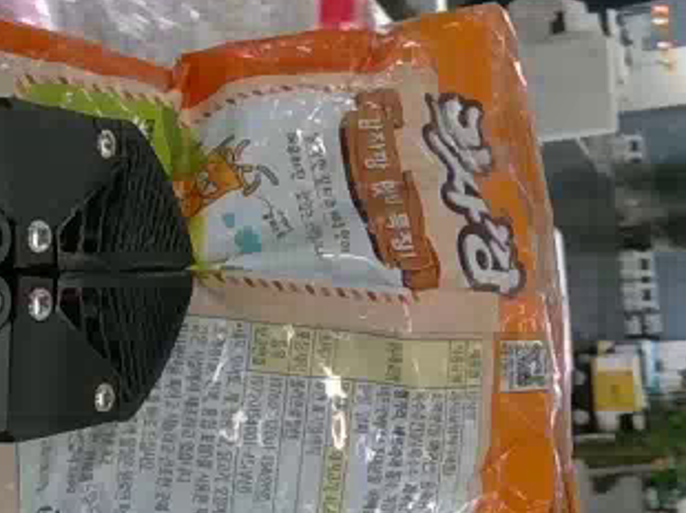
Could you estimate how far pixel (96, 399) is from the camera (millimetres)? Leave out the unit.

143

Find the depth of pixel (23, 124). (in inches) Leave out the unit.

5.2

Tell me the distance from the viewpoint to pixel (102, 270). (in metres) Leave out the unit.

0.145

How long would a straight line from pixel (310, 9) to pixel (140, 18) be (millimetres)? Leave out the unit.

67

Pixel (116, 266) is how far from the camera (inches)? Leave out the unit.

5.8

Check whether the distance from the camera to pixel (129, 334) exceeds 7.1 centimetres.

Yes

